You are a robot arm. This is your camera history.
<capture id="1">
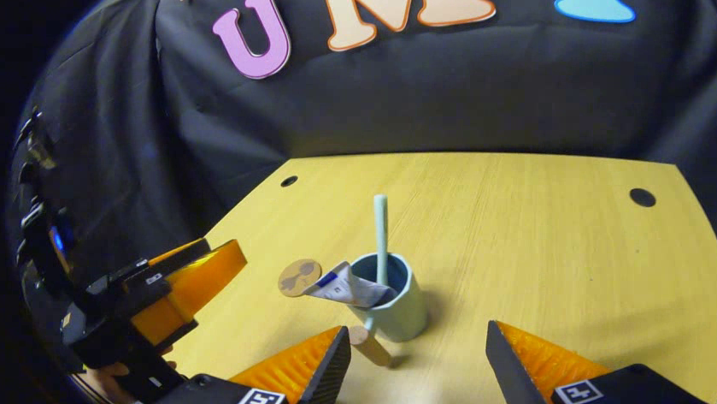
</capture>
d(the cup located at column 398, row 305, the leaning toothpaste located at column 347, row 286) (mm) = 66
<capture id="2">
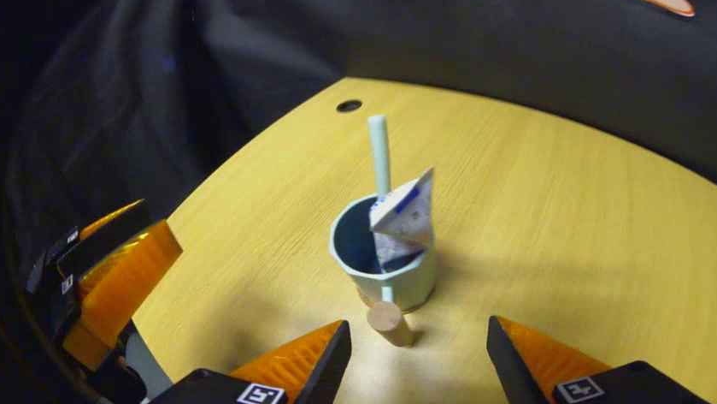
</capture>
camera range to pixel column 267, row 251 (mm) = 367
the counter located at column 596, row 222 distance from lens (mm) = 266
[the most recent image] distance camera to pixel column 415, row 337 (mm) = 245
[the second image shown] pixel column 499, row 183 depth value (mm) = 352
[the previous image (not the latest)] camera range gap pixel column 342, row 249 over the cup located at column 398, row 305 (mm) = 236
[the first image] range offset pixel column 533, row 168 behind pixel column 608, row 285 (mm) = 273
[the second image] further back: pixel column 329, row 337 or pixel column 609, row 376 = pixel column 329, row 337
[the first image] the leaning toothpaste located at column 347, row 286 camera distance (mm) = 219
